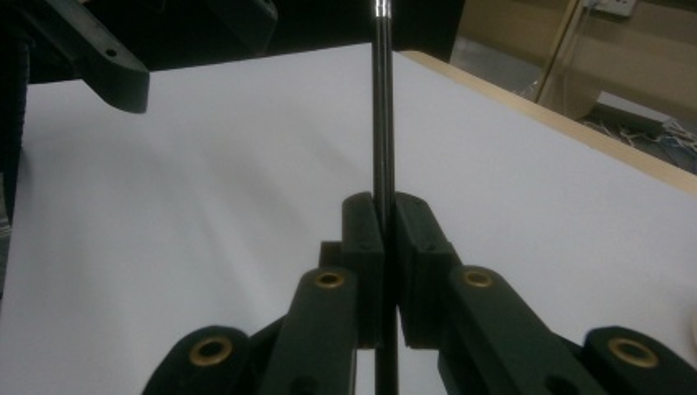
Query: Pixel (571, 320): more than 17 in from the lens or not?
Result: No
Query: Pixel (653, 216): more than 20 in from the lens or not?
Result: No
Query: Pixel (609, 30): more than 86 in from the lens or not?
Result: No
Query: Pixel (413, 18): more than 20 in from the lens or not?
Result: Yes
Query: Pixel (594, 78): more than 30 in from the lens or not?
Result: Yes
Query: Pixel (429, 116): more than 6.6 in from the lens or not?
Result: Yes
